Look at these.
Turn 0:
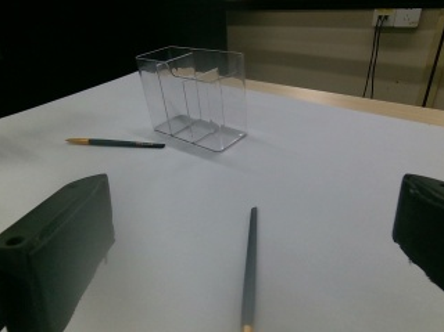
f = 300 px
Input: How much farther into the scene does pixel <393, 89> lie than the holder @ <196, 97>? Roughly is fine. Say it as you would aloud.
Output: one thousand eighty-two millimetres
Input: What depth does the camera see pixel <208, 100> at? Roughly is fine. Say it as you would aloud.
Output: three hundred fifteen millimetres
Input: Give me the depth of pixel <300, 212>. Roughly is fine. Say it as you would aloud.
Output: two hundred fifty-seven millimetres
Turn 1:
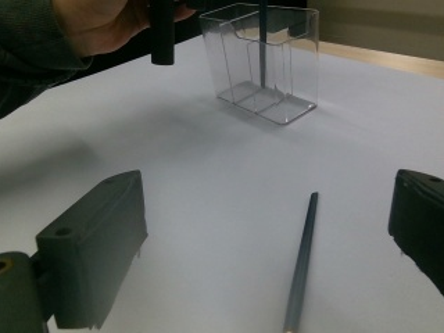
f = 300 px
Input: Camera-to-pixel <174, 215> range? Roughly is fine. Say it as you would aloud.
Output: two hundred forty-one millimetres
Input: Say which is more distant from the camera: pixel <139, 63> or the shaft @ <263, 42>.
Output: pixel <139, 63>
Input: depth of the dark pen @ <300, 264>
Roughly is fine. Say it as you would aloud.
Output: one hundred eighty-three millimetres
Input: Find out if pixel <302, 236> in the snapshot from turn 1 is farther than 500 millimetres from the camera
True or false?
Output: false
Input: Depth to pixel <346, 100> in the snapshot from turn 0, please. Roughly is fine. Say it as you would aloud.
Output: four hundred ninety-four millimetres
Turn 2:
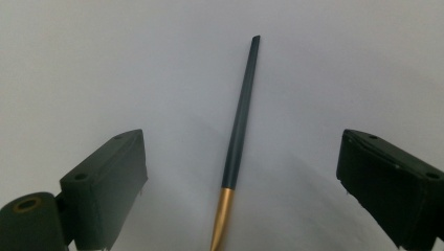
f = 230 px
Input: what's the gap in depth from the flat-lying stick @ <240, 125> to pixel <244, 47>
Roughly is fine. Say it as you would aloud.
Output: twenty-six millimetres
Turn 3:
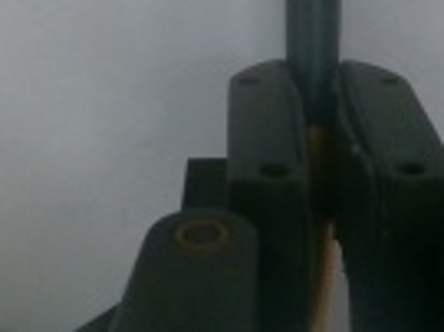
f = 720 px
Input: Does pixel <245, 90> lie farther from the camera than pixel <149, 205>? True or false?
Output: false
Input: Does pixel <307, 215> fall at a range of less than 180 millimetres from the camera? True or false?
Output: true
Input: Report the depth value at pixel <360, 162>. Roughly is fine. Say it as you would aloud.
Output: seventy-nine millimetres
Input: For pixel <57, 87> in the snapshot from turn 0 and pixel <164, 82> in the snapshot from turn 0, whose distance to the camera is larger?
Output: pixel <57, 87> in the snapshot from turn 0
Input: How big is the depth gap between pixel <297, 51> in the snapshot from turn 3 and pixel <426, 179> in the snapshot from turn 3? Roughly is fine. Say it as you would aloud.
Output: twenty-five millimetres
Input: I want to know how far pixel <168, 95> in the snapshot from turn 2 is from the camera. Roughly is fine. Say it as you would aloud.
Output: one hundred fifty-two millimetres
